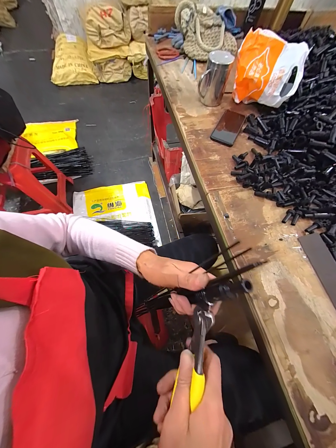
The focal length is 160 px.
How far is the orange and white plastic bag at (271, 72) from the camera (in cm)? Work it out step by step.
Edges: (267, 29), (246, 103)
Physical span ≈ 24.0 cm
Span in the image = √((267 - 246)² + (103 - 29)²) = 77 px
Depth = focal length · physical span / span in the image = 160 · 24.0 / 77 = 49.9 cm
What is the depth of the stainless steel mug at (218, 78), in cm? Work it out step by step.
Edges: (223, 50), (205, 106)
Physical span ≈ 18.8 cm
Span in the image = √((223 - 205)² + (106 - 50)²) = 59 px
Depth = focal length · physical span / span in the image = 160 · 18.8 / 59 = 51.0 cm
